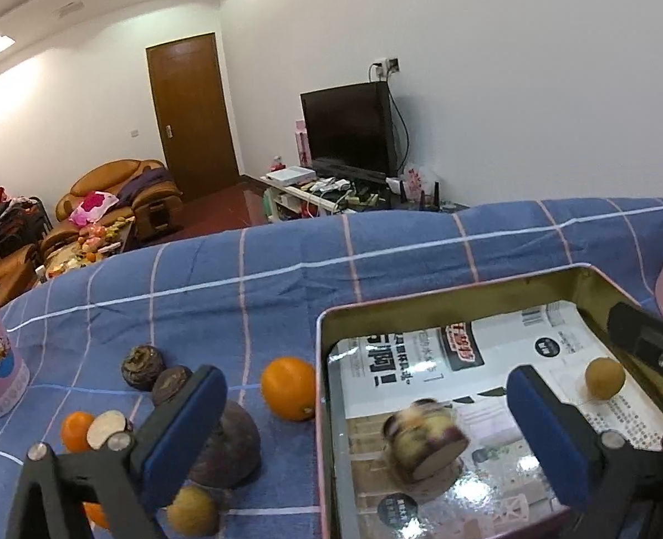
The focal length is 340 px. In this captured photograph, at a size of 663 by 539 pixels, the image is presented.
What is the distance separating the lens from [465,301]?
21.2 centimetres

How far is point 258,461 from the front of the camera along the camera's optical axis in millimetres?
157

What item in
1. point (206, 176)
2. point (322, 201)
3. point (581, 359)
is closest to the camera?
point (581, 359)

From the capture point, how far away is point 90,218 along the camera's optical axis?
259.5cm

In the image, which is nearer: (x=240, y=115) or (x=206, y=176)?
(x=240, y=115)

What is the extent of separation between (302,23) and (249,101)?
150.4cm

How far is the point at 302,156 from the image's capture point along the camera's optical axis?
7.382 feet

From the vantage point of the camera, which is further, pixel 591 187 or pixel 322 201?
pixel 322 201

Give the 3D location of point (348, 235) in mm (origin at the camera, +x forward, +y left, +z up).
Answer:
(269, -14, 27)

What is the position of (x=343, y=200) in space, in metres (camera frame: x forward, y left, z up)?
(1.519, -0.054, 0.312)

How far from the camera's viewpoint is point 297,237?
0.275 metres

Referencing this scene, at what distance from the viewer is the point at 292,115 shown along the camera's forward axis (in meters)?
2.454

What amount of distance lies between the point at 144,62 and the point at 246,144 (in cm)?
176.8

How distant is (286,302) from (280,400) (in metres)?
0.086

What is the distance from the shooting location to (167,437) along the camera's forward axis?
0.071 meters

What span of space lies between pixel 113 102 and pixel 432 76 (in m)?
3.747

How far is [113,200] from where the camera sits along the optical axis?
2.813m

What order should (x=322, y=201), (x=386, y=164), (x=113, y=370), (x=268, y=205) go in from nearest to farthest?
(x=113, y=370) → (x=386, y=164) → (x=322, y=201) → (x=268, y=205)

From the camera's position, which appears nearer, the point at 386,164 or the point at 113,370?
the point at 113,370

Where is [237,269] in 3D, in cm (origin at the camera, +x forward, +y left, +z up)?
(27.0, 7.7, 0.0)

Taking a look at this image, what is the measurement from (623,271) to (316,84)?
2196mm

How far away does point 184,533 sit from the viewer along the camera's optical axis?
118 millimetres

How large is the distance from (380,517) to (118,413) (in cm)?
16.5
